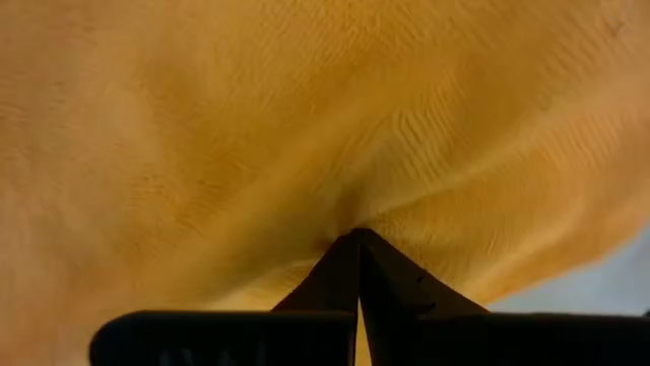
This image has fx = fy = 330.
1. Does the gap between the lens and the point at (615, 34) exceed 20 centimeters? (yes/no)
no
2. Estimate the camera's range to the point at (220, 102).
about 8 centimeters
3. Tell me the distance from the viewpoint to the point at (161, 43).
about 7 centimeters
4. Checking: how far is the point at (615, 34) from the point at (200, 78)?
about 11 centimeters
5. dist the point at (220, 102) to the point at (27, 159)?
about 5 centimeters
6. Tell me the distance from the viewpoint to the point at (27, 159).
about 8 centimeters
